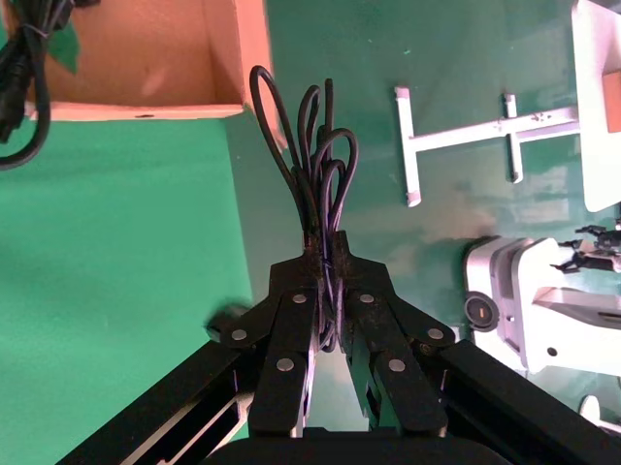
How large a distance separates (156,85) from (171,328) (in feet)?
0.761

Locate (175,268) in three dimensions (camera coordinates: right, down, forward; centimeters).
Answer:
(-13.1, 3.5, 40.5)

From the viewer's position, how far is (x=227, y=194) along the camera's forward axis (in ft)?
1.450

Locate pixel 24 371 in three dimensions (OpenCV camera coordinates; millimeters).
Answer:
(-230, 112, 329)

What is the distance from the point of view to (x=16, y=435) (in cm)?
32.5

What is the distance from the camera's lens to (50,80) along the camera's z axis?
13.42 inches

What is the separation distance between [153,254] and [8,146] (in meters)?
0.144

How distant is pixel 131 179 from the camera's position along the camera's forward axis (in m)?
0.383

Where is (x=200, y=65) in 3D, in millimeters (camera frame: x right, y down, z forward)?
(-111, -168, 422)

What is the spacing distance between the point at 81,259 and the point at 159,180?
99 millimetres

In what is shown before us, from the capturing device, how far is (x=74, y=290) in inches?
13.85

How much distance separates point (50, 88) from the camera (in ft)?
1.117

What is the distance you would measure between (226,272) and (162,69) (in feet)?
0.684

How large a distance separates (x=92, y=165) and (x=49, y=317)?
13.3 centimetres

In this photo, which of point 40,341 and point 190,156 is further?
point 190,156

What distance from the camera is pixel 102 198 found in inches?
14.44

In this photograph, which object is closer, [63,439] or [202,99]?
[63,439]

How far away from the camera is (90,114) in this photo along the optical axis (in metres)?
0.333

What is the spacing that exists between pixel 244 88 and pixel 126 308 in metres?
0.233

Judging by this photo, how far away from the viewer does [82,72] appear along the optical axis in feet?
1.168
